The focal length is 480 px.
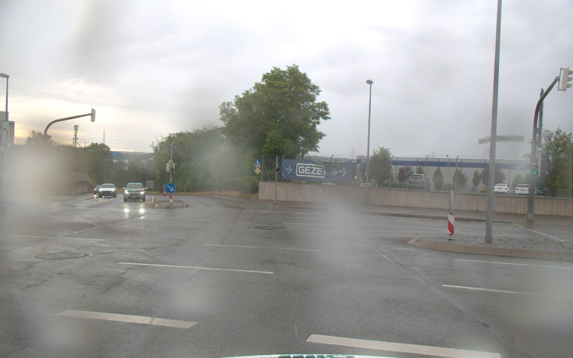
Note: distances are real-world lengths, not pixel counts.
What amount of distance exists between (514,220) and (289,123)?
22.6 meters

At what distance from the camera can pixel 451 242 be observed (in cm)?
1191

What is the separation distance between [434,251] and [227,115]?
40919 millimetres

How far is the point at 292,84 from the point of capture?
1625 inches

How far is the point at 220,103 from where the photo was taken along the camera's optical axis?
52212 mm

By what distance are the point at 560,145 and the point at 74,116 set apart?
247 feet

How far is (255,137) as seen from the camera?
4465cm

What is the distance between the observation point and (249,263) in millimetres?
9173

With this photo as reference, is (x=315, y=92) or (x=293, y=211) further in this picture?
(x=315, y=92)

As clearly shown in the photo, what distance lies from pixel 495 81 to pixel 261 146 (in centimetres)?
3326

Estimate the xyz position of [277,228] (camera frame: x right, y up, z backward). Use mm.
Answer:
(-461, -1700, -16558)

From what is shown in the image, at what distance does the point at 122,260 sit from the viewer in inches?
374

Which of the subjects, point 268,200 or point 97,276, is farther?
point 268,200

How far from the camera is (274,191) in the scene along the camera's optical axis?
38975 mm

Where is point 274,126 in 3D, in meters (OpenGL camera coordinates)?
(-1.44, 4.05, -41.73)

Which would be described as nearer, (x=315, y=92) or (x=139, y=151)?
(x=139, y=151)

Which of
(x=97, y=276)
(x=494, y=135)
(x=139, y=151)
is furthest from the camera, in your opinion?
(x=139, y=151)

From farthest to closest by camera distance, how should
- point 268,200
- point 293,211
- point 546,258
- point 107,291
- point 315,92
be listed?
point 315,92 > point 268,200 > point 293,211 > point 546,258 > point 107,291

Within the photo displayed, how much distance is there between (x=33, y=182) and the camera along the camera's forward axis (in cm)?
5479

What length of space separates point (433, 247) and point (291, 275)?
5.33 metres

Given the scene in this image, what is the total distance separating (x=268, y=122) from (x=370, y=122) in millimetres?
13106

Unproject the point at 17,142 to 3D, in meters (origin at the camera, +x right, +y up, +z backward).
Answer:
(-18.25, 2.14, -32.15)

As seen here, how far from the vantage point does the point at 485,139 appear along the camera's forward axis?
1345 cm
